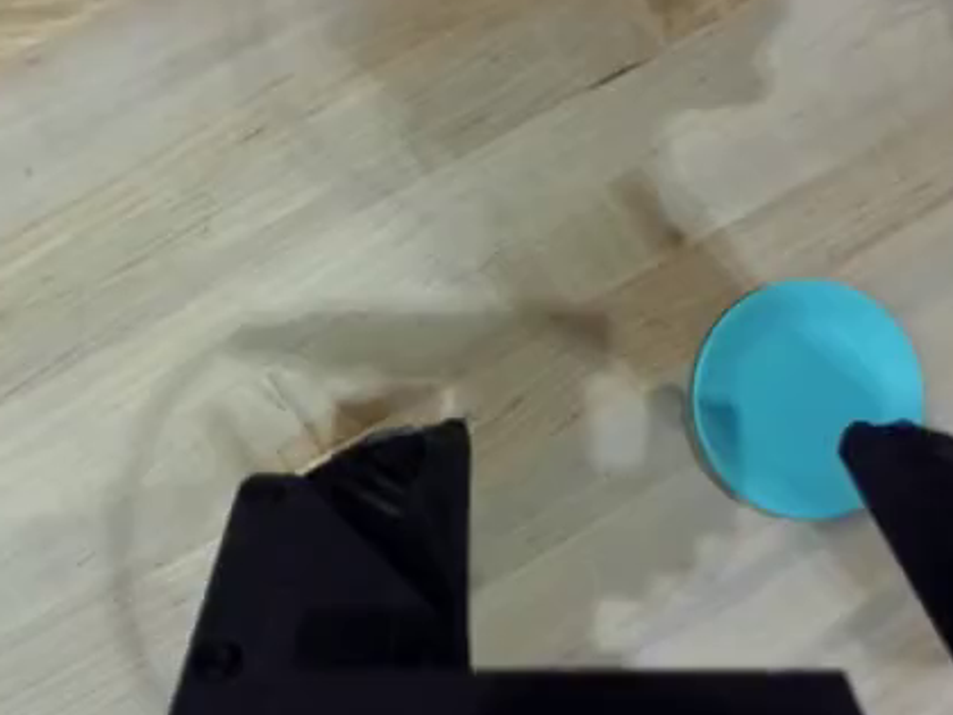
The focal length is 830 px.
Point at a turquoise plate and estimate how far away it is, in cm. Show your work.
Position in the image: (799, 391)
Endpoints: (730, 495), (871, 298)
Apparent size = √((871 − 730)² + (495 − 298)²) = 242 px
Actual size ≈ 11.9 cm
Distance = focal length × actual size ÷ apparent size = 830 × 11.9 ÷ 242 = 40.8 cm
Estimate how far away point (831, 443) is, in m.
0.401
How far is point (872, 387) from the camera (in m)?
0.403
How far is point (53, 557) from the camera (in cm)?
37.1
